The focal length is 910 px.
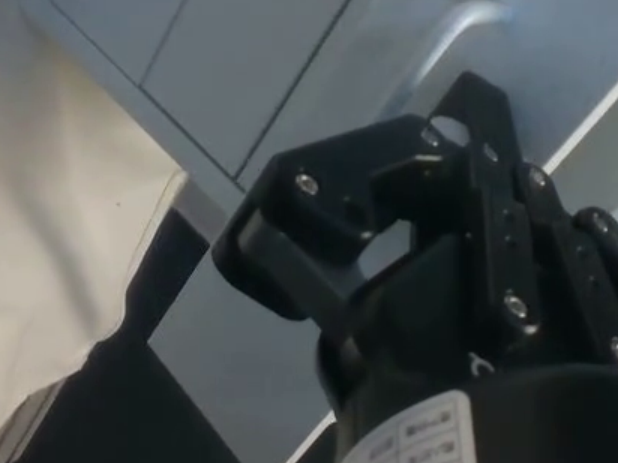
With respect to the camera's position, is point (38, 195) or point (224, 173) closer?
point (224, 173)

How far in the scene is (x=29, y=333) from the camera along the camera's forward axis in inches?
34.49

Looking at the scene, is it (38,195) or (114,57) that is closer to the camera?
(114,57)

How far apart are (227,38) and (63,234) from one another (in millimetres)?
364

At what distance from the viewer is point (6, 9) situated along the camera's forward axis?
20.86 inches

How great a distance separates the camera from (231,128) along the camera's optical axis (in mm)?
479

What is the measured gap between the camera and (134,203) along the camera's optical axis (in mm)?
841

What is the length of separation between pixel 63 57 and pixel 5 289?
0.860ft

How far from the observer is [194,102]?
487 mm

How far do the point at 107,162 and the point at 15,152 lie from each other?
0.11 meters

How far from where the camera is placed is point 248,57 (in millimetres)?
461

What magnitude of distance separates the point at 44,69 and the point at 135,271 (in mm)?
405

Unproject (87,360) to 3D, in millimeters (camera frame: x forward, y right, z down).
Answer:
(1088, -260, 152)

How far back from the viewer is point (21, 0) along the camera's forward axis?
53.3 centimetres

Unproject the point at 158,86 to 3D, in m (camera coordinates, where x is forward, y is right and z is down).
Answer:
(0.498, -0.081, -0.078)

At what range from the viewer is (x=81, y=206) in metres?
0.76

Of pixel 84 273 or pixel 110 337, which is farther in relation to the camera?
pixel 110 337

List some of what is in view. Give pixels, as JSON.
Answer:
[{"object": "thin metal loop handle", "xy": [465, 27]}]
